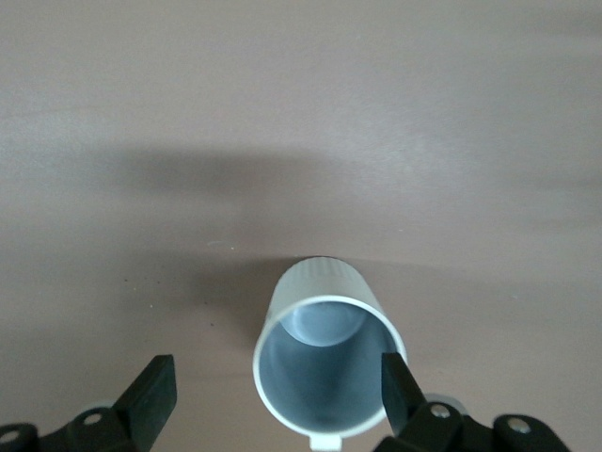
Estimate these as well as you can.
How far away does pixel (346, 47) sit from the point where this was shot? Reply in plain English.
Pixel (346, 47) sits about 25.8 centimeters away.
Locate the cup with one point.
(325, 362)
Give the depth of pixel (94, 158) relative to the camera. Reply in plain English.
Pixel (94, 158) sits about 27.3 centimeters away.
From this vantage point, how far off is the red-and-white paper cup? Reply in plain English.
No red-and-white paper cup in view, so I can't say.
